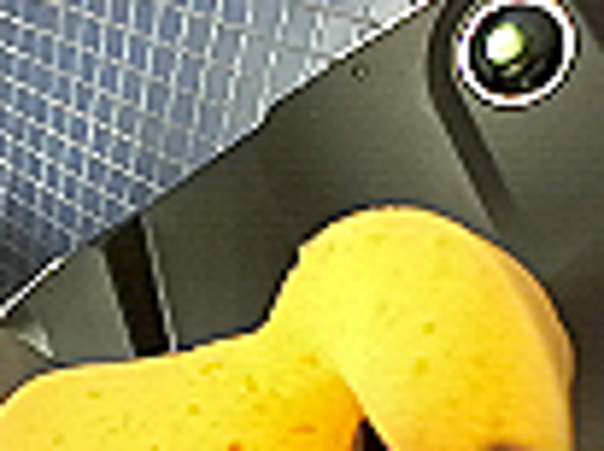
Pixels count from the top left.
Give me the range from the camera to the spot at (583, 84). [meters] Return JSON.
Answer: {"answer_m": 0.226}
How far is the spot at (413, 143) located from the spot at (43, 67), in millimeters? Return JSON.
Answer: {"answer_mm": 823}
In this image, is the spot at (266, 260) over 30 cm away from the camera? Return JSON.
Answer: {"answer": true}
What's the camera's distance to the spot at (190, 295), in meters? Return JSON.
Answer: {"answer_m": 0.446}
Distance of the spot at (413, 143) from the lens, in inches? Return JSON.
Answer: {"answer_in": 11.1}
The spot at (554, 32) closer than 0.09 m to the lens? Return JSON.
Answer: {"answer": false}
